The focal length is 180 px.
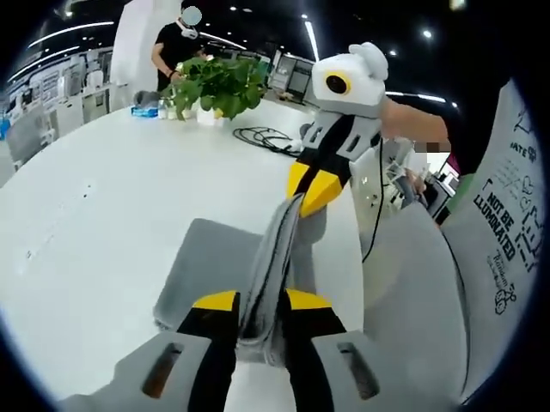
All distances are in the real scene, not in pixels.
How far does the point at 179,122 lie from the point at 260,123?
40.2cm

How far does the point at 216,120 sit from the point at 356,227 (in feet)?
1.978

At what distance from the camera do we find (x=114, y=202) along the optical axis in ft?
0.850

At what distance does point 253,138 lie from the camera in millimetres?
645

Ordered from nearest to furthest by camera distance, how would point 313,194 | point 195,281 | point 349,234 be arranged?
point 313,194, point 195,281, point 349,234

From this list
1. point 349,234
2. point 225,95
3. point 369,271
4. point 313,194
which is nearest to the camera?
point 313,194

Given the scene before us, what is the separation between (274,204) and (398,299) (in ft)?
1.052

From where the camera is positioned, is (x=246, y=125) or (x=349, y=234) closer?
(x=349, y=234)

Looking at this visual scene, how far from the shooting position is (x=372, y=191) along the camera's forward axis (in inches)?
104.90

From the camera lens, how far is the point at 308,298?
0.093 m

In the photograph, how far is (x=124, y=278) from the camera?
0.179 meters

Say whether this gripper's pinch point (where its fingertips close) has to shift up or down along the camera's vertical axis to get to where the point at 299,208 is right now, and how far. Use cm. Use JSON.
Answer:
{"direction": "up", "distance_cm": 5.1}

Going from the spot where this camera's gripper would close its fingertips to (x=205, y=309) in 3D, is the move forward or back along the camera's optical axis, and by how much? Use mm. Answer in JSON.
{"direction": "back", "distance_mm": 46}

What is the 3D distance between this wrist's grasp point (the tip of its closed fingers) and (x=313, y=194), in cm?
8.9

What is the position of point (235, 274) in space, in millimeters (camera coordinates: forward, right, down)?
(245, -48, 92)

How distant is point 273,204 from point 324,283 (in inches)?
7.65

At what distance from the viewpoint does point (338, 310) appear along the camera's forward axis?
24.4 centimetres

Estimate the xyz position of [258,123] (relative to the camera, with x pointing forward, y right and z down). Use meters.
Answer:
(0.828, -0.052, -0.425)

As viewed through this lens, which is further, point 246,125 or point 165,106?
point 246,125

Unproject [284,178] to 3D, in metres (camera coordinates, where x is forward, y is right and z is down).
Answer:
(0.486, 0.043, -0.082)

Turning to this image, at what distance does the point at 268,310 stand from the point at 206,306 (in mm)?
37

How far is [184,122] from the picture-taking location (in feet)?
2.036

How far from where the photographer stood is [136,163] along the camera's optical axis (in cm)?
35.9

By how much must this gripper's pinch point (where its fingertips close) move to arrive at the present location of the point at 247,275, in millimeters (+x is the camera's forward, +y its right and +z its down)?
(125, -27, 45)

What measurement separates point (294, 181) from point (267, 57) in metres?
1.938

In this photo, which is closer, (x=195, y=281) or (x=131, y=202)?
(x=195, y=281)

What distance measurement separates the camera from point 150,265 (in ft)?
0.693
